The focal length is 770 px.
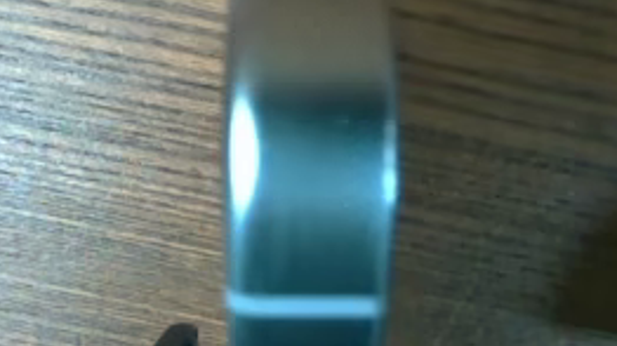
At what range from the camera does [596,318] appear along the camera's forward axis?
126 mm

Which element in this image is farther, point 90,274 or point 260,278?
point 90,274

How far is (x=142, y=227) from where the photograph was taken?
0.406 feet

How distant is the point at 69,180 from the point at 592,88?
79 mm

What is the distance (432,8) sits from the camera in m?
0.10

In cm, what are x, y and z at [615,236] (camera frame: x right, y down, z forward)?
(4.5, 0.9, 11.7)

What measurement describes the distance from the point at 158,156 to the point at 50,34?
0.080 feet

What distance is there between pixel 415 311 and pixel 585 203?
3.2cm

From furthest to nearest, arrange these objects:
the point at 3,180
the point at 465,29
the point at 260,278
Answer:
the point at 3,180 > the point at 465,29 > the point at 260,278

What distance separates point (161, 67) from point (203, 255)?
34mm

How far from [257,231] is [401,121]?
0.06 meters

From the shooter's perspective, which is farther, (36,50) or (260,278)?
(36,50)

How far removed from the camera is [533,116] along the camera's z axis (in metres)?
0.11

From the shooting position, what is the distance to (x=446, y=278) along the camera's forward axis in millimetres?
124

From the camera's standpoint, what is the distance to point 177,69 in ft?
0.35

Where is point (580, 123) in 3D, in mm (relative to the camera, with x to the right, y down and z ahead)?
(38, -7, 107)

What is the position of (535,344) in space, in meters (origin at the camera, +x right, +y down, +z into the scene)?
(0.037, 0.028, 0.129)

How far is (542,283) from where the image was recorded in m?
0.12

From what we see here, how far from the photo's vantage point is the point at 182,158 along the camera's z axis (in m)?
0.12

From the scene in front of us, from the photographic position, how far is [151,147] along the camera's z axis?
4.55 inches

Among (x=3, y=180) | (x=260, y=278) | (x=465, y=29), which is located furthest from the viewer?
(x=3, y=180)

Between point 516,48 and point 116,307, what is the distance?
0.08 metres

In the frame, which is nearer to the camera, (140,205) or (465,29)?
(465,29)
